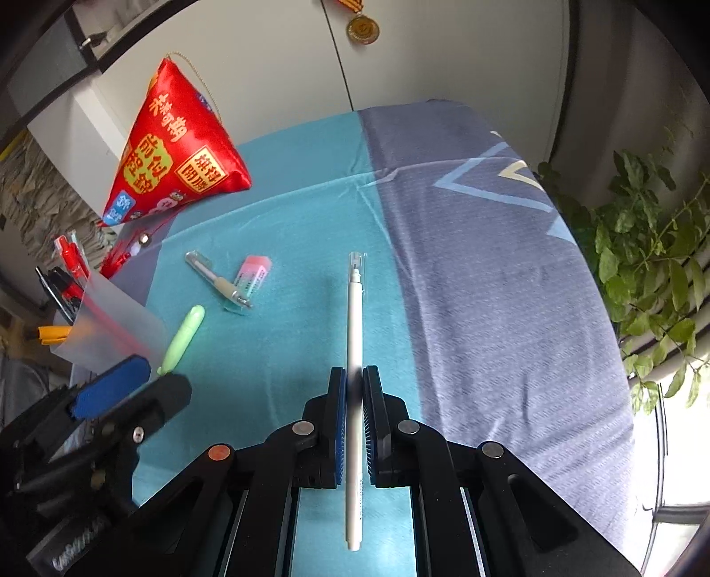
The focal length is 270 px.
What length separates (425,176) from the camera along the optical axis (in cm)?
21.9

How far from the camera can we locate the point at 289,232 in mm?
222

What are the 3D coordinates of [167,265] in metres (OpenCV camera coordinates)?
(-0.201, -0.042, 0.246)

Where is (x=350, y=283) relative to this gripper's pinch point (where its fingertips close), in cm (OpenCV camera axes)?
(-0.2, -4.7, 1.8)

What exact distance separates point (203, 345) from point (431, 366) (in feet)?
0.542

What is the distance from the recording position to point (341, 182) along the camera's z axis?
0.776ft

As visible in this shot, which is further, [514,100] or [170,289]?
[514,100]

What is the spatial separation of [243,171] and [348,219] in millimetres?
146

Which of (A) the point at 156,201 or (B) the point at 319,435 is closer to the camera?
(B) the point at 319,435

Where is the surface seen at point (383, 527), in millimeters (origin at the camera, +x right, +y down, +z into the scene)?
(16, 120, 109)

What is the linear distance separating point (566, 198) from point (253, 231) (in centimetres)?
55.6

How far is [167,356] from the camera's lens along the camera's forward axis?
18.0 centimetres

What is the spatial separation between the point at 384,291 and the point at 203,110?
11.33 inches

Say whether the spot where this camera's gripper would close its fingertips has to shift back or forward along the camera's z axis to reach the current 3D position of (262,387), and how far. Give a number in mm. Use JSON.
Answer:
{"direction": "forward", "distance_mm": 35}

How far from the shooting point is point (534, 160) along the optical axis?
22.52 inches

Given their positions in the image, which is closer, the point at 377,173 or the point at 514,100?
the point at 377,173

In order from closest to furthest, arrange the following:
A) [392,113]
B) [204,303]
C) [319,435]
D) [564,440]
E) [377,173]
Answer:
[319,435] → [564,440] → [204,303] → [377,173] → [392,113]

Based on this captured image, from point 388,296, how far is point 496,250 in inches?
3.39

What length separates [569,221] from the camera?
370mm

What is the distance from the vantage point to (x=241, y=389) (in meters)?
0.166

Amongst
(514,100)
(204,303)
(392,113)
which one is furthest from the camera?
(514,100)

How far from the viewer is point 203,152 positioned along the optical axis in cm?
22.6

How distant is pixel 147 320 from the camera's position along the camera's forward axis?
0.182 meters

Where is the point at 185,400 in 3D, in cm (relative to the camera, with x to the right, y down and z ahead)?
(-7.8, 4.5, 10.5)

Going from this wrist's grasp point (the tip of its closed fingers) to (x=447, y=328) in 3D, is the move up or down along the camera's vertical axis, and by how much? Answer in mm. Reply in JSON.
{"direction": "up", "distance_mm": 21}

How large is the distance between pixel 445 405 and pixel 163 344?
0.223 metres

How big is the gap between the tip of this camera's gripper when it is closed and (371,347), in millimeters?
36
